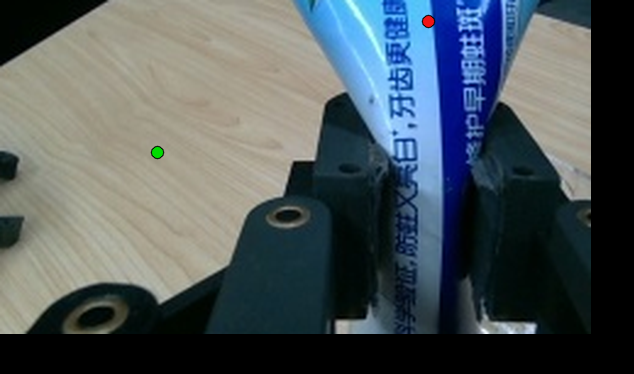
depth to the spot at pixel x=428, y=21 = 77 millimetres
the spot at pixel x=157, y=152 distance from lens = 441 millimetres
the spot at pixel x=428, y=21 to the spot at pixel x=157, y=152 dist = 386 millimetres
